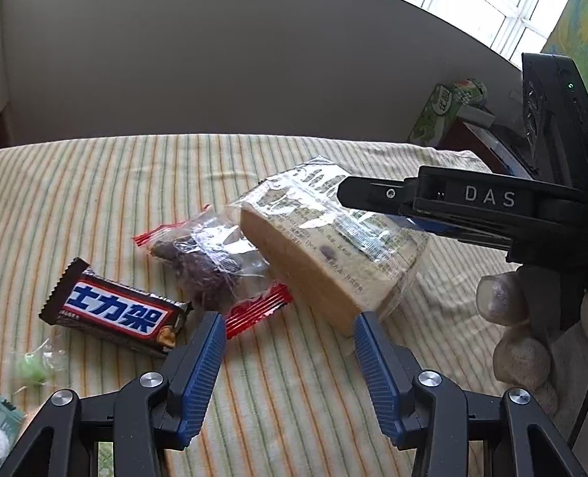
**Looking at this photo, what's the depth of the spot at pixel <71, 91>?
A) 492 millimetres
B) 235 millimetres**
A

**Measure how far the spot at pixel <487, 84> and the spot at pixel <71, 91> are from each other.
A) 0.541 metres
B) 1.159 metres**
B

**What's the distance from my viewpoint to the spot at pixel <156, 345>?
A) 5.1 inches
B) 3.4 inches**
A

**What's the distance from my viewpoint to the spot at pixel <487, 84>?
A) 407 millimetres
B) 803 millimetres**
B

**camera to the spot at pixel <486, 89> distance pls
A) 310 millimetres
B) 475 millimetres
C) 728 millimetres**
C

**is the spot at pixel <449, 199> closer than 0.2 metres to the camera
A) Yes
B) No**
A

